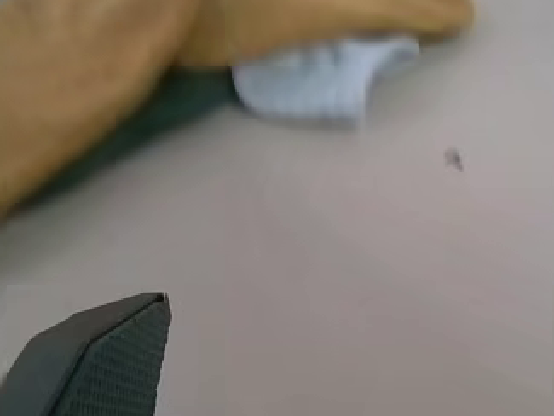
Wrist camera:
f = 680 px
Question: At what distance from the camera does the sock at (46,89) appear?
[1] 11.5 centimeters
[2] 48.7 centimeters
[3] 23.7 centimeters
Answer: 3

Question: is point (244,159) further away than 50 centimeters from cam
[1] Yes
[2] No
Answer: 2

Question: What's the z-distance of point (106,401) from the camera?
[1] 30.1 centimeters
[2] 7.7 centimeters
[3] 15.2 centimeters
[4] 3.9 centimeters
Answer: 2

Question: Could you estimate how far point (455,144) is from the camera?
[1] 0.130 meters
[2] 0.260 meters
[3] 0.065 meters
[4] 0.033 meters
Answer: 2

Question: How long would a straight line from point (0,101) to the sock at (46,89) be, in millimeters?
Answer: 15 millimeters

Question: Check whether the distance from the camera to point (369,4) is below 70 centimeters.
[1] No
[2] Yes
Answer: 2

